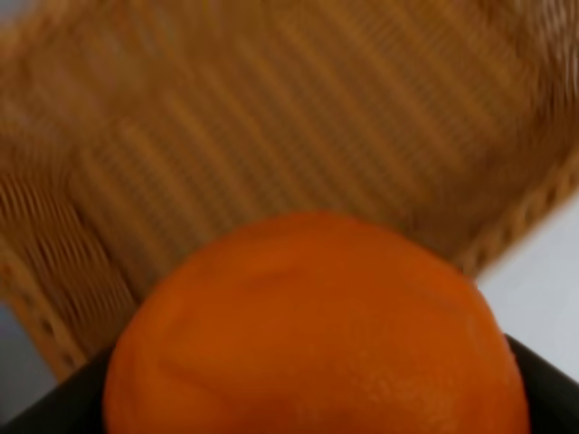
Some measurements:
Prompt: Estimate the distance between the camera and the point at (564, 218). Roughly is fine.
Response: 27 centimeters

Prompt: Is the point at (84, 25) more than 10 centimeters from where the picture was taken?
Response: Yes

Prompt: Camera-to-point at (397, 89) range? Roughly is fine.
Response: 27 centimeters

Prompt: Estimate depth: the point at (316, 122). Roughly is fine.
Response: 27 centimeters

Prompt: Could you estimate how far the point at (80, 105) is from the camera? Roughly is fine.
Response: 26 centimeters

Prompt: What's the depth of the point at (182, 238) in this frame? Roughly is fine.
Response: 26 centimeters

